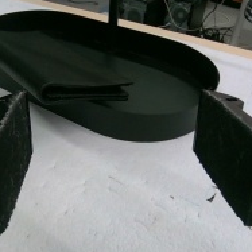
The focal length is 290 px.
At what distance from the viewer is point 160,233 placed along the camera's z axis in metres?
0.185

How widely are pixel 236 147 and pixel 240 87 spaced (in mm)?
264

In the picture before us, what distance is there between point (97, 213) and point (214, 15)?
2499 millimetres

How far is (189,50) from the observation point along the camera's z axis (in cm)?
33.0

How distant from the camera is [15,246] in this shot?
168 mm

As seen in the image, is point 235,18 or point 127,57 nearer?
point 127,57

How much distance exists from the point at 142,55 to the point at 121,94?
0.401 feet

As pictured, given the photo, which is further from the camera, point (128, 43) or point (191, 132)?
point (128, 43)

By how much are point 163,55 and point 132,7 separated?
1.340m

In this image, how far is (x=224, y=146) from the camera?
0.313 ft

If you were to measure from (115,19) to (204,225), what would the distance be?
0.252 m

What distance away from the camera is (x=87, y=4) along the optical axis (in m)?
2.534

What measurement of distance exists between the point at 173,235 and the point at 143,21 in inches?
60.24

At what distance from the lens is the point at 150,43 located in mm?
355

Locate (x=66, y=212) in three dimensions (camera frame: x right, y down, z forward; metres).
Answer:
(-0.039, 0.057, 0.190)

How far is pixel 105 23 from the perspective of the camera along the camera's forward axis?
1.221 feet

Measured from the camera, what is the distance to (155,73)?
0.343 m

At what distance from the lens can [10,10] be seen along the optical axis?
0.485m

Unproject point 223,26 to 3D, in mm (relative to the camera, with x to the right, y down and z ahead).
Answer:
(701, -730, 2243)

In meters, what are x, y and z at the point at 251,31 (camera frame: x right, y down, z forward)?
(0.881, -0.671, 2.202)

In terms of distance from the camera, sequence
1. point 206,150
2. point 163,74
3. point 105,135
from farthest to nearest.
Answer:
point 163,74 → point 105,135 → point 206,150

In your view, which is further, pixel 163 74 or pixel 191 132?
pixel 163 74

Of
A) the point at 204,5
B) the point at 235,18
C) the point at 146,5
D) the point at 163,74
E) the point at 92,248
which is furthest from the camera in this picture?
the point at 235,18
